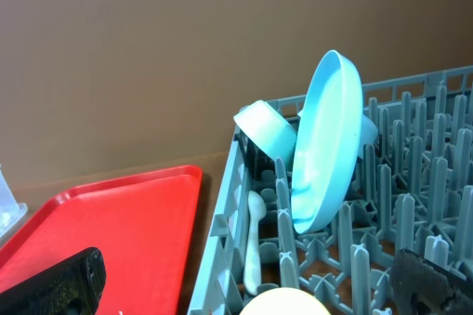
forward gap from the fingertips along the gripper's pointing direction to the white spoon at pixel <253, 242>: 180 millimeters
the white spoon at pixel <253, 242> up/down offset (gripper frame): 148 millimeters down
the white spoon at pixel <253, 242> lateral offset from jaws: 4 millimeters right
